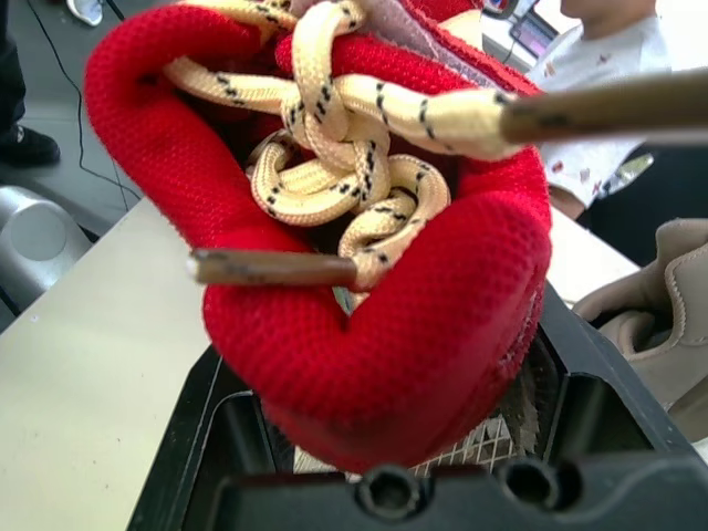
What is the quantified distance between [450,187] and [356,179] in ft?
0.045

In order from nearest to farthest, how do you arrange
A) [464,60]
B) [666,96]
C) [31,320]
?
[666,96]
[464,60]
[31,320]

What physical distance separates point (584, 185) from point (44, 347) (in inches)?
28.68

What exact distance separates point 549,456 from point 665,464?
0.017 meters

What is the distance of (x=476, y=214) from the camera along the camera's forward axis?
0.055 meters

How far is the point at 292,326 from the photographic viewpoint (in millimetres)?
54

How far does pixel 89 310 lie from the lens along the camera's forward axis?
0.313m

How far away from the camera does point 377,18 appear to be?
0.199 ft

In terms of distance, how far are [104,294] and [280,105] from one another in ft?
1.049

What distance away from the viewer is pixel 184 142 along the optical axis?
6.0 centimetres

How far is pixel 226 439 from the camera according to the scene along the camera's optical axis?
0.064m

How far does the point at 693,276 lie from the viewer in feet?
0.536

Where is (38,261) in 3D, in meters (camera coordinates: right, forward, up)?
(-0.337, 0.459, 0.005)

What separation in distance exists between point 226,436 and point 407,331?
33 millimetres

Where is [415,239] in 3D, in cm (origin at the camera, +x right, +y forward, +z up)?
(0.8, 5.7, 0.4)

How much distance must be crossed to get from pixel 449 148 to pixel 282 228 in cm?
2.5

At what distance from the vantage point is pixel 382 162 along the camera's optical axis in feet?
0.204

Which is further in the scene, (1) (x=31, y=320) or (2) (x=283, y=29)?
(1) (x=31, y=320)

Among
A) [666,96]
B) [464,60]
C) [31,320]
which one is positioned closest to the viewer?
[666,96]

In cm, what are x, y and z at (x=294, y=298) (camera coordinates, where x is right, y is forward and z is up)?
(-0.7, 5.5, -0.4)

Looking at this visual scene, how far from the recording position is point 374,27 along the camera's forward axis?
6.1cm

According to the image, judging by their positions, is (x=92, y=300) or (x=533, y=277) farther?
(x=92, y=300)
